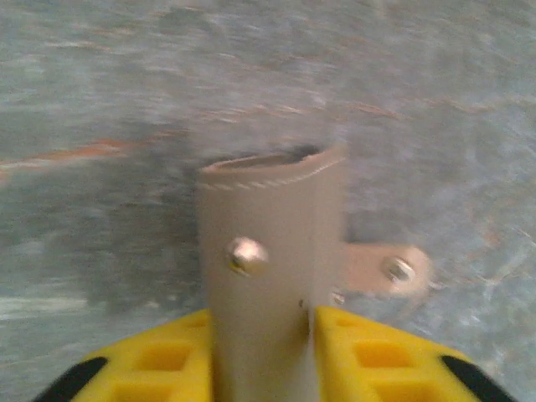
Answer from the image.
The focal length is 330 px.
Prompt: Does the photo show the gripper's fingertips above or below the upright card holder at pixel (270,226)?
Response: below

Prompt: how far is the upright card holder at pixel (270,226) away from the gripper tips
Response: 1.6 inches

